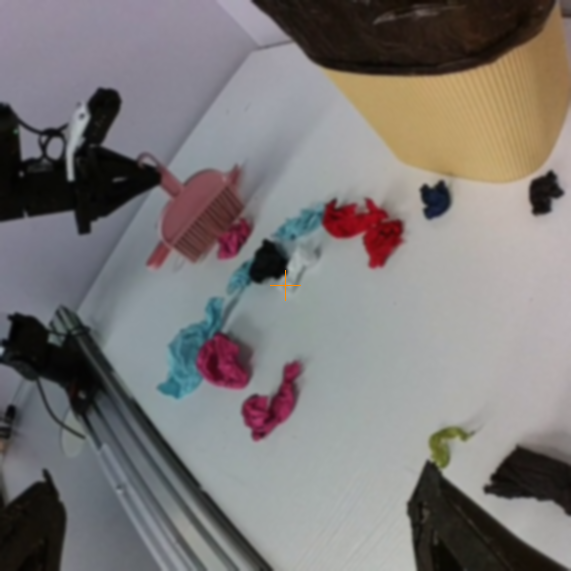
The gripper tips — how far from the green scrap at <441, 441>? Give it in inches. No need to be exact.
Around 10 inches

